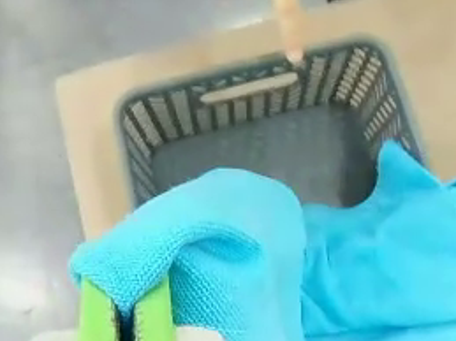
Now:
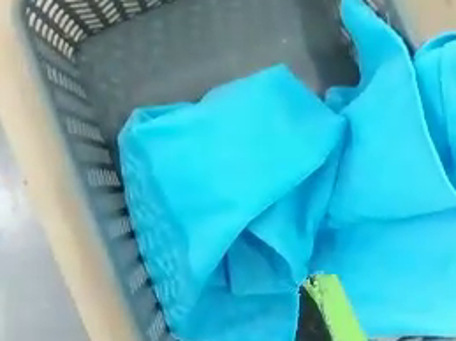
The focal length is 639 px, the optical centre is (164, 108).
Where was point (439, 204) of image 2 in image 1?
[431, 310]
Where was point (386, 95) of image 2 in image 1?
[401, 221]
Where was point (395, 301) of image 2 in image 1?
out of view
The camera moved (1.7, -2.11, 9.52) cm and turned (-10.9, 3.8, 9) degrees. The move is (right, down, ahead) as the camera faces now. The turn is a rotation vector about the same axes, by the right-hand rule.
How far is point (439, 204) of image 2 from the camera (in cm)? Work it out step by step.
Same point in image 1: (431, 310)
Lens distortion: too large to triangulate
Depth ≈ 33.2 cm
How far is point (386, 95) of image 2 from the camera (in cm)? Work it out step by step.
Same point in image 1: (401, 221)
Lens distortion: too large to triangulate
Depth ≈ 36.9 cm
